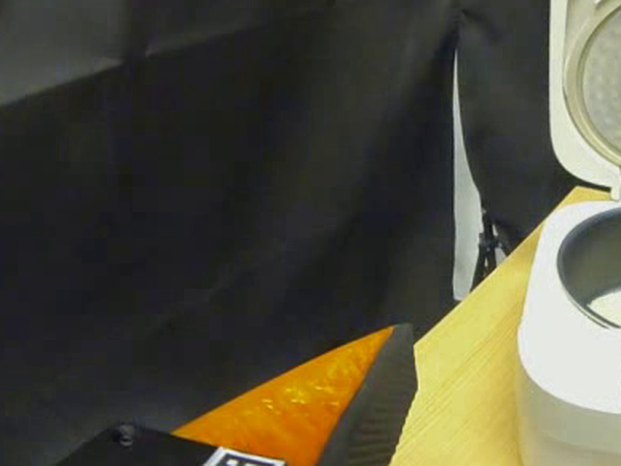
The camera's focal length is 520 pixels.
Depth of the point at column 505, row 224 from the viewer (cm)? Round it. About 110 centimetres.
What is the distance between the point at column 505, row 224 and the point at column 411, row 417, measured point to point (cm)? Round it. Somewhere around 79 centimetres.
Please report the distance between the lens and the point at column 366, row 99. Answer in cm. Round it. It's about 83 centimetres away.
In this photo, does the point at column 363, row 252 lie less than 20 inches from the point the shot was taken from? Nope.
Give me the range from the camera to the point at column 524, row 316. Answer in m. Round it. 0.32 metres from the camera.
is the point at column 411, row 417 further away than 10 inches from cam Yep.
